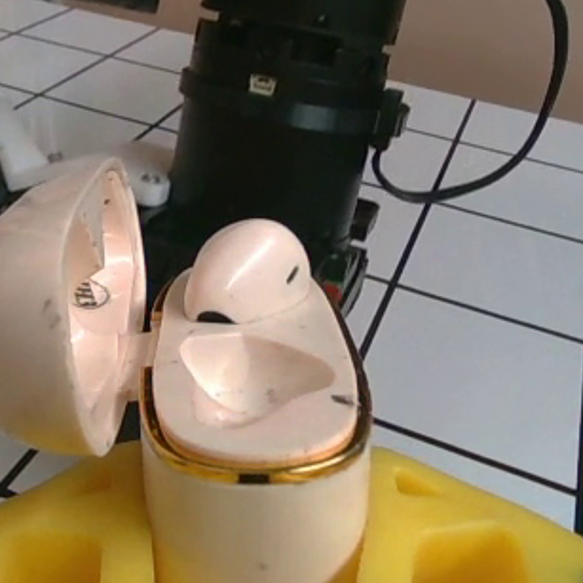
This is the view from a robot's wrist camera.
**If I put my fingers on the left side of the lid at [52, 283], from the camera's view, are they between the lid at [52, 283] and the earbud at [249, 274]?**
No.

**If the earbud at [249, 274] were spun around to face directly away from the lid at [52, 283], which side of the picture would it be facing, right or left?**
Right.

